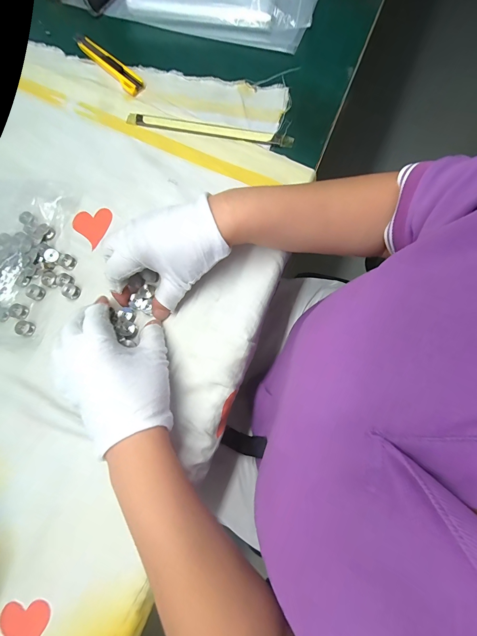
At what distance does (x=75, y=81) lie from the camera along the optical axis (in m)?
0.377

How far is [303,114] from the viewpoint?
13.83 inches

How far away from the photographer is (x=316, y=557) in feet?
0.559

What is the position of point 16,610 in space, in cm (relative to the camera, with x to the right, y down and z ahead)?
(-18.2, 24.0, 24.3)

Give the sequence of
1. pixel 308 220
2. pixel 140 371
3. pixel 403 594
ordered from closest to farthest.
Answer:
pixel 403 594 < pixel 140 371 < pixel 308 220

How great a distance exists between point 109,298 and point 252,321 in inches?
5.63

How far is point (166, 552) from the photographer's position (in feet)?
0.650

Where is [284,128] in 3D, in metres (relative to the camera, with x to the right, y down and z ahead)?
(0.053, -0.219, 0.344)

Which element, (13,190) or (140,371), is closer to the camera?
(140,371)

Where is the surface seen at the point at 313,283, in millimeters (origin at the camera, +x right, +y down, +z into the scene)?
(118, -53, 463)

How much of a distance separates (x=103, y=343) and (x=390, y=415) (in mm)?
208

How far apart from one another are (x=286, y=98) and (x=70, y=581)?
0.530 m

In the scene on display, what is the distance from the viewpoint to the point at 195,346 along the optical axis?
0.289 meters

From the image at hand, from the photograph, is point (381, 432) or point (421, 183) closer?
point (381, 432)

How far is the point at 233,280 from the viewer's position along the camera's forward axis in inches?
11.93

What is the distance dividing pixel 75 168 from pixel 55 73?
0.151 metres

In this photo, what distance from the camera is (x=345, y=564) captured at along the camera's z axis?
0.515ft

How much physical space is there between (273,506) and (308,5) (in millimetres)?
541

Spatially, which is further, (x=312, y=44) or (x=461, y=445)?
(x=312, y=44)

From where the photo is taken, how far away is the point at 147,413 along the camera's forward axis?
220 mm

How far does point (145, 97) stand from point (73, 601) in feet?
1.711

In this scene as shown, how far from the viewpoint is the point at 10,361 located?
0.292 meters

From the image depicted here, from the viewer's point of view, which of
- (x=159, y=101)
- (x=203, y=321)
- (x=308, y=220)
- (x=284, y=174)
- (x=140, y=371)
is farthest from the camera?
(x=159, y=101)
